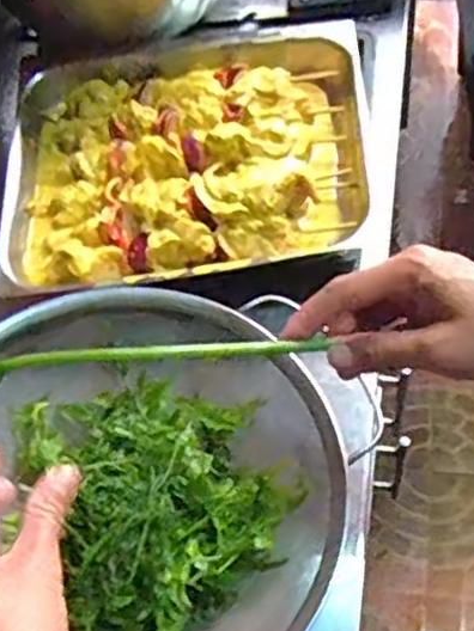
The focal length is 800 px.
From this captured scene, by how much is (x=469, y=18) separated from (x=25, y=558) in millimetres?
1287

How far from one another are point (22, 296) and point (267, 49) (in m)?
0.283

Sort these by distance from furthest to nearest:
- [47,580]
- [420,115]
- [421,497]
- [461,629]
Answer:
[420,115] → [421,497] → [461,629] → [47,580]

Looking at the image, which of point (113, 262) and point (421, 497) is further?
point (421, 497)

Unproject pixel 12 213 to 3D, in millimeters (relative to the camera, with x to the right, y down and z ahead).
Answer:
(-171, -78, 615)

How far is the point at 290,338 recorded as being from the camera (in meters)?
0.388

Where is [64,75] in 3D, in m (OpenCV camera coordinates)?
(-0.142, -0.196, 0.669)

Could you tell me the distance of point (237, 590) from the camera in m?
0.483

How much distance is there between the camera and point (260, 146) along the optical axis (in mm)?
601

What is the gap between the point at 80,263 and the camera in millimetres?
574

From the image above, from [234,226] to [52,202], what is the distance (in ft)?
0.494

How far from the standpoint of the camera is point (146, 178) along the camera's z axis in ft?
2.025

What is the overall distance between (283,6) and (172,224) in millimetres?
284

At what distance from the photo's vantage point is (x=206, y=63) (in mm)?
668

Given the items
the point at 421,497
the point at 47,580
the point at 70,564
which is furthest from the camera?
the point at 421,497

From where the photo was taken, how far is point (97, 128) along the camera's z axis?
25.31 inches

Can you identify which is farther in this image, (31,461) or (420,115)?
(420,115)

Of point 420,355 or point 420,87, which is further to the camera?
point 420,87

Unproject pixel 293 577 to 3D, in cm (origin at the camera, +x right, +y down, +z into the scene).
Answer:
(3.3, 15.3, 45.7)

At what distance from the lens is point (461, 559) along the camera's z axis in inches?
49.47

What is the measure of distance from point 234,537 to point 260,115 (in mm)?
320

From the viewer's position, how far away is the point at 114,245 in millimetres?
579

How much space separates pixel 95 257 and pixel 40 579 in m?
0.286
